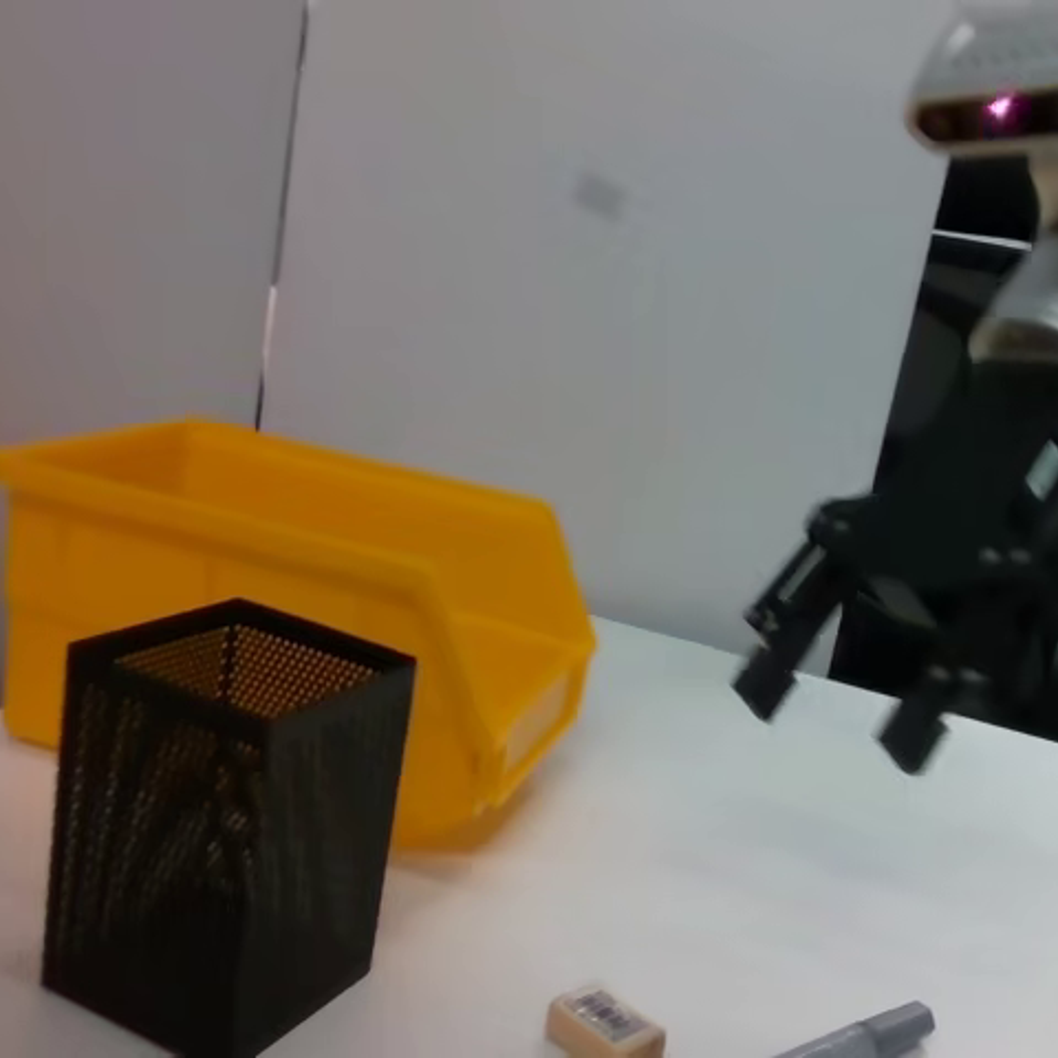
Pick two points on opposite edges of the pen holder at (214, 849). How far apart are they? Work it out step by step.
Physical span ~ 9.7 cm
Opposite edges: (53, 814), (388, 844)
Span in pixels = sqrt((388 - 53)**2 + (844 - 814)**2) = 336 px
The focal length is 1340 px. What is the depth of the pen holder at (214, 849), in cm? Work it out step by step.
Depth = focal length * physical span / span in pixels = 1340 * 9.7 / 336 = 38.7 cm
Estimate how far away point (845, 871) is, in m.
0.579
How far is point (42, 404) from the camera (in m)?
0.668
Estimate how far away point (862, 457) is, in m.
0.844
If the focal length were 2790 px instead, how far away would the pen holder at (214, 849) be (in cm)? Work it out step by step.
Depth = focal length * physical span / span in pixels = 2790 * 9.7 / 336 = 80.5 cm
